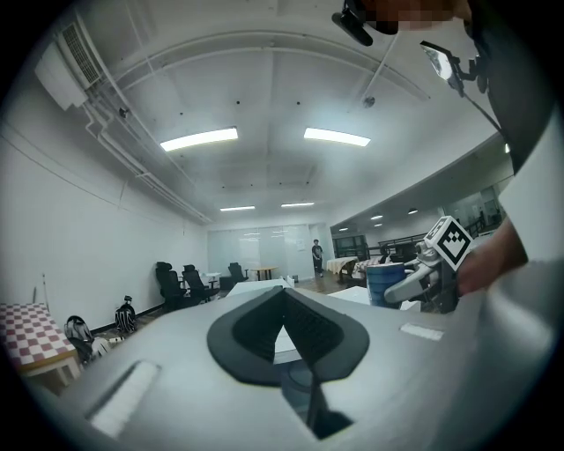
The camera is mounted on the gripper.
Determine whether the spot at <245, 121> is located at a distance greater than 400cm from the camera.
No.
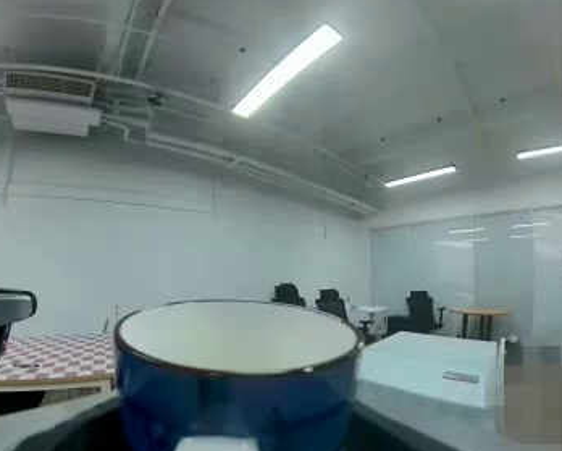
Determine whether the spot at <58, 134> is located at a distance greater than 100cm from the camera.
Yes.
